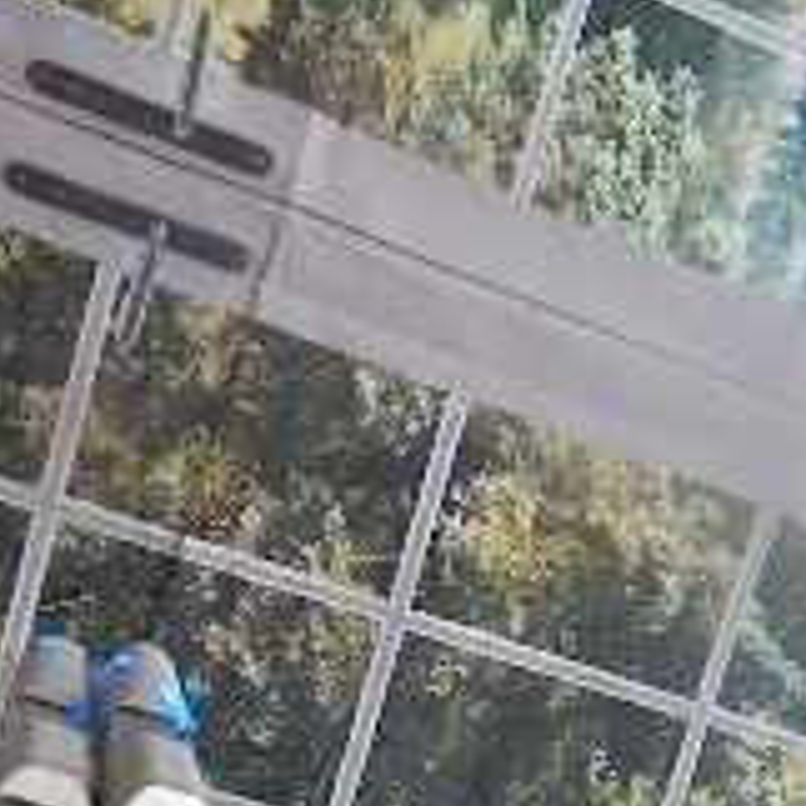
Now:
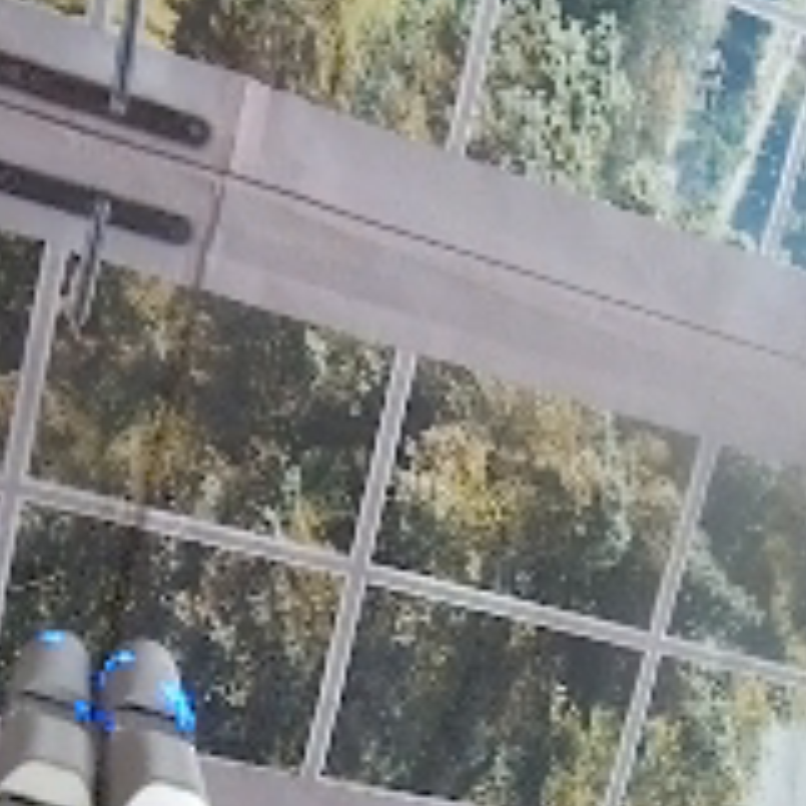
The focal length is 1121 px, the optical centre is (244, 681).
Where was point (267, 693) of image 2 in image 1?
[295, 735]
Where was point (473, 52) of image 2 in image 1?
[544, 99]
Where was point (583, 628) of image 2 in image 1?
[628, 693]
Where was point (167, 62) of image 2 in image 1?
[234, 90]
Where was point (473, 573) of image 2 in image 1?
[515, 627]
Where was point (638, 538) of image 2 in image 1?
[689, 603]
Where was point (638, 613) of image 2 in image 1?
[686, 681]
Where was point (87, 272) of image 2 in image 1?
[139, 295]
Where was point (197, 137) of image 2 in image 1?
[260, 167]
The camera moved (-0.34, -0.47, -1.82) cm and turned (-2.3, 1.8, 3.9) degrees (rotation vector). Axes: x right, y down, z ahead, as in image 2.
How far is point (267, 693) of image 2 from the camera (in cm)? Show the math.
In image 1: (295, 735)
Lens distortion: small
With the camera's turn undone = (295, 735) rotated by (2.3, -1.8, -3.9) degrees = (262, 688)
Disparity in x = 262 - 267 = -5 px, too small to triangulate
Depth by eye ≈ 63.9 cm
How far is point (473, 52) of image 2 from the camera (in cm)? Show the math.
In image 1: (544, 99)
Lens distortion: small, but non-square pixels can throw off triangulation
Depth by eye ≈ 59.8 cm
